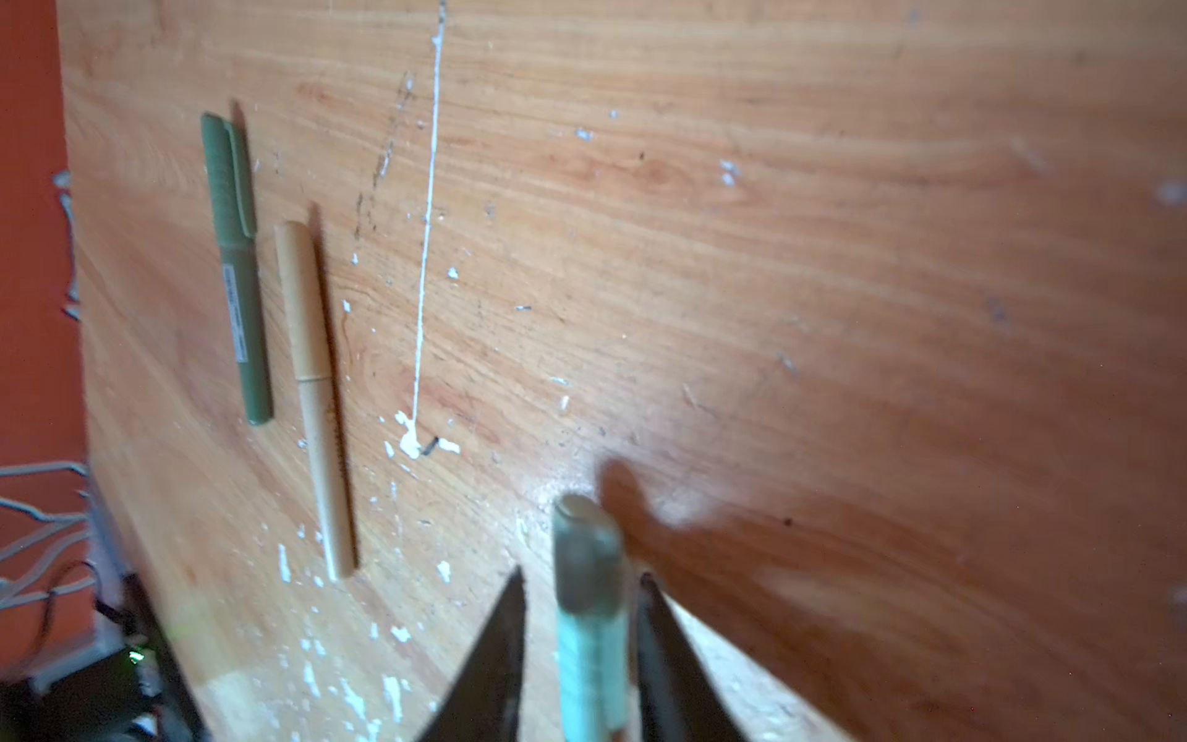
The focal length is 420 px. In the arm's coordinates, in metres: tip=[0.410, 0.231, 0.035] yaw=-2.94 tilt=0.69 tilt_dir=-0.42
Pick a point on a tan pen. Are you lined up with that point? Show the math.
Tan pen: pixel (294, 245)
Where the gripper would land if lowered vertically: (575, 596)
Error right in the image ≈ -0.134 m
Error up in the image ≈ 0.088 m
Image right, in the arm's axes = (cos(yaw), sin(yaw)) = (cos(-2.94), sin(-2.94)) = (-0.980, -0.200)
Image up, in the arm's axes = (-sin(yaw), cos(yaw)) = (0.200, -0.980)
Move = error right × image right + error up × image up = -0.134 × (-0.980, -0.200) + 0.088 × (0.200, -0.980) = (0.149, -0.059) m
New position = tip + move = (0.410, 0.231) + (0.149, -0.059) = (0.559, 0.172) m
Length of the move = √(0.149² + (-0.059)²) = 0.160 m
Lined up (within 0.02 m)? 0.160 ≥ 0.02, so no
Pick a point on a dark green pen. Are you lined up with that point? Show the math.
Dark green pen: pixel (224, 143)
Where the gripper would land if lowered vertically: (575, 596)
Error right in the image ≈ -0.197 m
Error up in the image ≈ 0.137 m
Image right, in the arm's axes = (cos(yaw), sin(yaw)) = (cos(-2.94), sin(-2.94)) = (-0.980, -0.200)
Image up, in the arm's axes = (-sin(yaw), cos(yaw)) = (0.200, -0.980)
Move = error right × image right + error up × image up = -0.197 × (-0.980, -0.200) + 0.137 × (0.200, -0.980) = (0.220, -0.095) m
New position = tip + move = (0.410, 0.231) + (0.220, -0.095) = (0.630, 0.136) m
Length of the move = √(0.220² + (-0.095)²) = 0.240 m
Lined up (within 0.02 m)? 0.240 ≥ 0.02, so no
